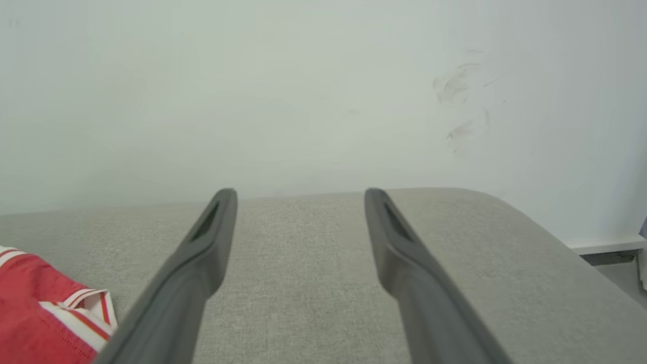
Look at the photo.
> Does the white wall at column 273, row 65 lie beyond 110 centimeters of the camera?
No
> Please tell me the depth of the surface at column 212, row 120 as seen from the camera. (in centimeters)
The camera is 55.3 centimeters from the surface at column 212, row 120.
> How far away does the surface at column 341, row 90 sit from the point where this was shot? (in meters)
0.565 meters from the camera.
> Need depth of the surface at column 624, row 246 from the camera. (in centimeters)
Its depth is about 80.3 centimeters.
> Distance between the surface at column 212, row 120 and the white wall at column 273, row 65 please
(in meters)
That's roughly 0.144 meters.
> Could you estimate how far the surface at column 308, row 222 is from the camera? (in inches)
It's about 14.7 inches away.
